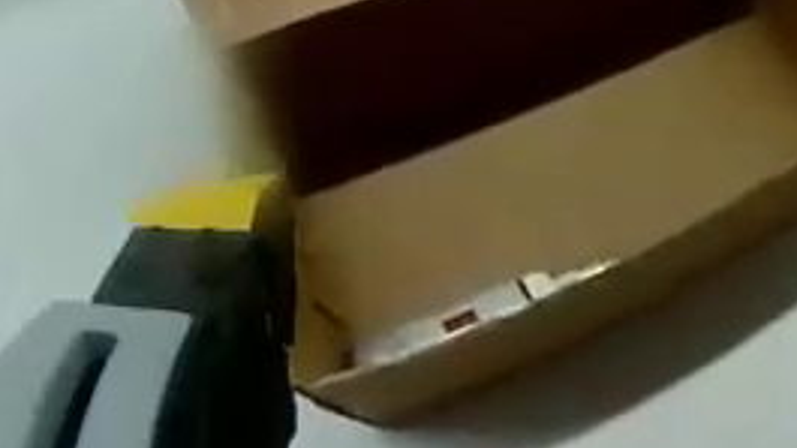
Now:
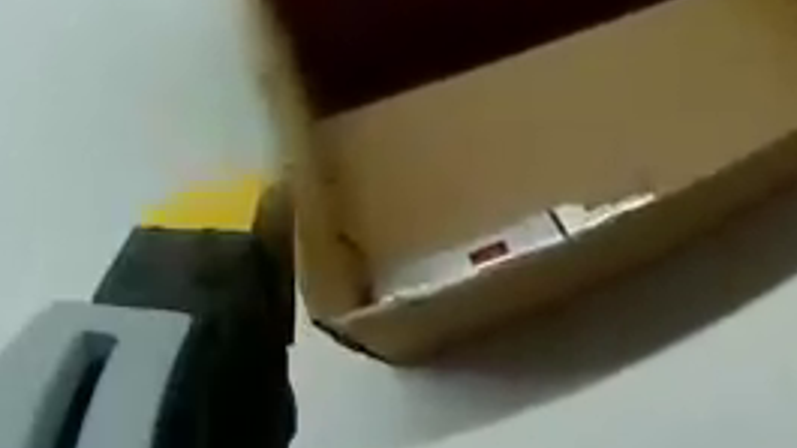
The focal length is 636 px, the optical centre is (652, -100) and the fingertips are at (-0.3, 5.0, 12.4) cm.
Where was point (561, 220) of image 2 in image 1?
[528, 288]
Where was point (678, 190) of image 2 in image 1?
[641, 253]
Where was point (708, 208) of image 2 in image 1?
[666, 272]
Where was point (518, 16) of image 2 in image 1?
[485, 91]
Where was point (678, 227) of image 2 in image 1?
[635, 292]
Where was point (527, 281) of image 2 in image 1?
[491, 346]
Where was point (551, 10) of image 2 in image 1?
[517, 83]
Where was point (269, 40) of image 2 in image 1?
[245, 123]
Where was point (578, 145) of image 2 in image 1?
[545, 215]
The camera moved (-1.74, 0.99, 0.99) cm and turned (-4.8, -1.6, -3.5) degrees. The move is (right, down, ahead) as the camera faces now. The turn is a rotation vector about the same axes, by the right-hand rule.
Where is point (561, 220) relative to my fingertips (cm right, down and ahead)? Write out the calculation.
Match in image 1: (528, 288)
Lens distortion: too large to triangulate
Estimated depth ≈ 21.7 cm
Right of the camera ≈ -3.4 cm
Down from the camera ≈ 12.1 cm
Offset = (right, down, depth) − fingertips = (-3.4, 12.1, 21.7) − (-0.3, 5.0, 12.4) = (-3.1, 7.1, 9.3) cm
If I closed now, would that point be between the fingertips? no
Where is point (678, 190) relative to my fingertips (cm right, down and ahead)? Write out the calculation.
Match in image 1: (641, 253)
Lens distortion: too large to triangulate
Estimated depth ≈ 17.7 cm
Right of the camera ≈ 0.8 cm
Down from the camera ≈ 8.7 cm
Offset = (right, down, depth) − fingertips = (0.8, 8.7, 17.7) − (-0.3, 5.0, 12.4) = (1.1, 3.7, 5.3) cm
If I closed now, would that point be between the fingertips? no
